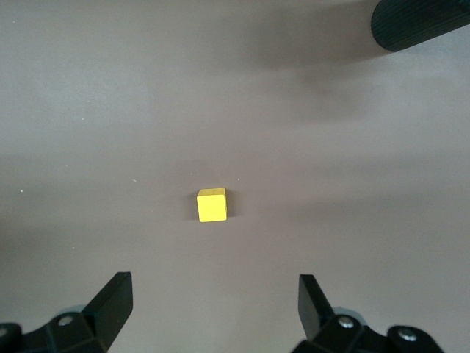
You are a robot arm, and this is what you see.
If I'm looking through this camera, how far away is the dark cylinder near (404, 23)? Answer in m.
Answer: Depth: 0.402 meters.
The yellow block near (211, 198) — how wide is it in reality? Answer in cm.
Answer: roughly 5.0 centimeters
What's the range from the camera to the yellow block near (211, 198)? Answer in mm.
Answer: Estimated at 505 millimeters.
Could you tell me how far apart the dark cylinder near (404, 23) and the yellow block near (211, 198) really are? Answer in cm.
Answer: Estimated: 39.7 centimeters.
